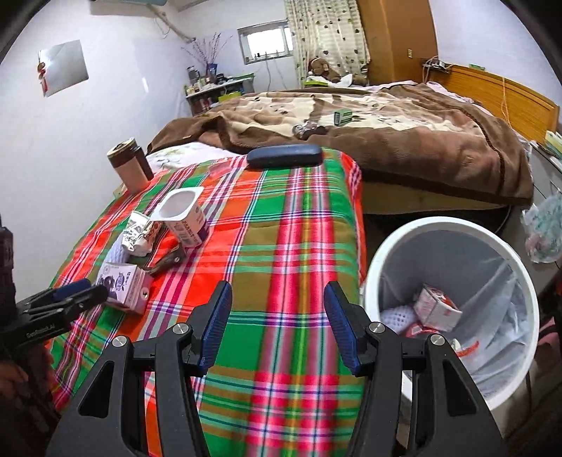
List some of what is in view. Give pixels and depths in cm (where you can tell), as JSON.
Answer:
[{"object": "carton", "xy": [123, 285], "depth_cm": 19.0}, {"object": "brown blanket", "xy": [369, 130], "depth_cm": 60.6}, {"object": "dark glasses case", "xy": [285, 155]}, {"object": "brown lidded cup", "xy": [128, 169], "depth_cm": 42.3}, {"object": "white bin", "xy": [453, 306], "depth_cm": 20.0}]

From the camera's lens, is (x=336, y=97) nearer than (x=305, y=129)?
No

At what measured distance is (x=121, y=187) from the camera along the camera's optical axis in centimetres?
124.7

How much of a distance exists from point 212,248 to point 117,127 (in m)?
1.62

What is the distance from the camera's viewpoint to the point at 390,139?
20.93 inches

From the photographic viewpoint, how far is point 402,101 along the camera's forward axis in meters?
0.98

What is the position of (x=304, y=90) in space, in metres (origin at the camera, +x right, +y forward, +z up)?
(0.231, 1.437, 1.131)

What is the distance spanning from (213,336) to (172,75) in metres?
2.58

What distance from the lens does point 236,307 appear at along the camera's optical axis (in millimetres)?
196

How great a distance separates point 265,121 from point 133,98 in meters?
1.33

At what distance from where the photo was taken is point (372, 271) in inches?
7.56

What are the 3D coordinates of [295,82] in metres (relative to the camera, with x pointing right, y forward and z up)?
(0.242, 2.152, 1.818)

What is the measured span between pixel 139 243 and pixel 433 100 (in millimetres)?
1580

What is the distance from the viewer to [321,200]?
28.8 cm

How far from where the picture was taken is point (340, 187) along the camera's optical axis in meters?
0.32

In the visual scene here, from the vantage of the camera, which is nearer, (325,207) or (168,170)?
(325,207)

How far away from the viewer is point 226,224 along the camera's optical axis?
291 mm

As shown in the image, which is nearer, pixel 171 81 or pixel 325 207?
pixel 325 207
